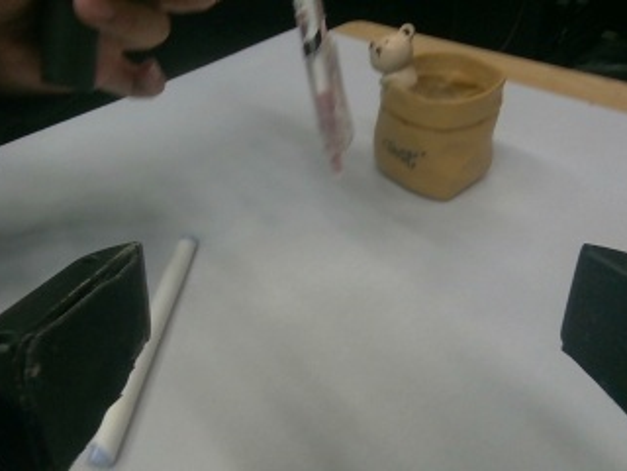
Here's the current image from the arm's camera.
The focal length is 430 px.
Operator: Quick one: depth of the spot at pixel (145, 318)? Answer in a sentence.
Robot: In camera coordinates, the spot at pixel (145, 318) has a depth of 3.4 inches.
Operator: the depth at the spot at pixel (183, 136)? Answer in a sentence.
Robot: The spot at pixel (183, 136) sits 16.4 inches from the camera.
Operator: What is the distance between the camera and the spot at pixel (385, 328)? Answer in a sentence.
Robot: The spot at pixel (385, 328) is at a depth of 9.1 inches.
Operator: Distance, the spot at pixel (543, 126) to the spot at pixel (385, 328)? Answer in a sentence.
Robot: As the crow flies, the spot at pixel (543, 126) to the spot at pixel (385, 328) is 9.5 inches.
Operator: Is it the spot at pixel (320, 146) or the spot at pixel (183, 248) that's closer to the camera? Answer in a sentence.
Robot: In the depth comparison of the spot at pixel (320, 146) and the spot at pixel (183, 248), the closer one is the spot at pixel (183, 248).
Operator: What's the depth of the spot at pixel (543, 126) in this frame? Answer in a sentence.
Robot: Looking through the camera, the spot at pixel (543, 126) is about 13.9 inches away.
Operator: If I'm looking through this camera, how far away is the spot at pixel (130, 442)? Answer in a sentence.
Robot: Relative to the camera, the spot at pixel (130, 442) sits at a depth of 8.0 inches.
Operator: Let me check the distance from the spot at pixel (130, 442) to the spot at pixel (183, 248). Answer in a sentence.
Robot: A string stretched from the spot at pixel (130, 442) to the spot at pixel (183, 248) would measure 4.7 inches.
